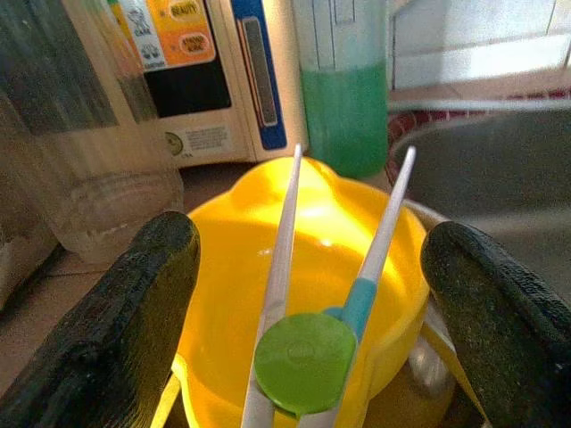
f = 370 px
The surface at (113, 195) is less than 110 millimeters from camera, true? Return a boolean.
False
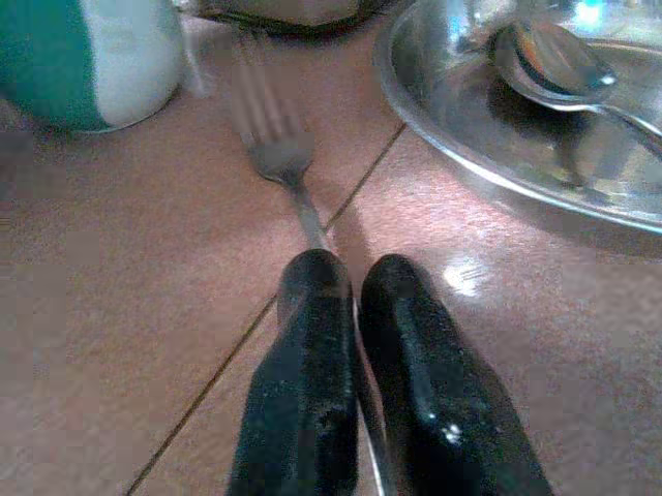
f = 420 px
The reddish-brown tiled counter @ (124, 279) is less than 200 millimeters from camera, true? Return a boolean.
True
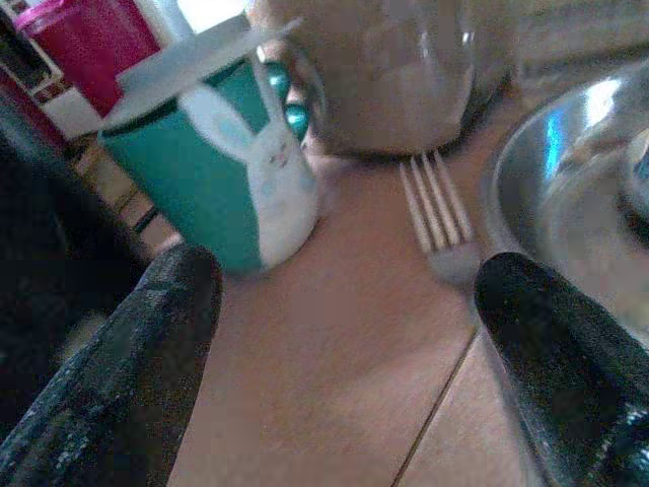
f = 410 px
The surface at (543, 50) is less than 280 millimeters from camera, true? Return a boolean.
True
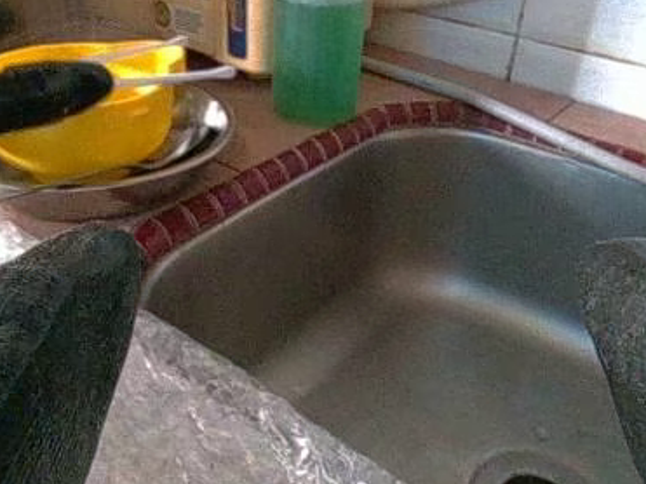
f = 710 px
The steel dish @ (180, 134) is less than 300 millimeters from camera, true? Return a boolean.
False
